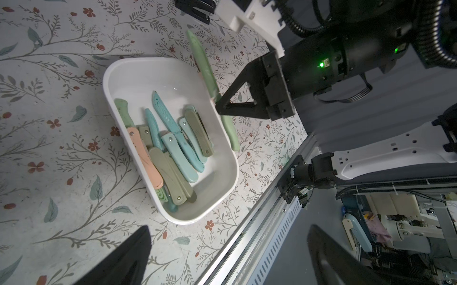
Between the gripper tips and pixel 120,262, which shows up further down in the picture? Pixel 120,262 is further down in the picture.
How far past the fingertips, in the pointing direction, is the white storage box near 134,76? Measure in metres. 0.219 metres.
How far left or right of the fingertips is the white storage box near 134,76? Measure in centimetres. Should be 15.5 centimetres to the left.
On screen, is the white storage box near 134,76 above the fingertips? Yes.
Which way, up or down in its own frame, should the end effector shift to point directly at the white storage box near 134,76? Move the gripper up.
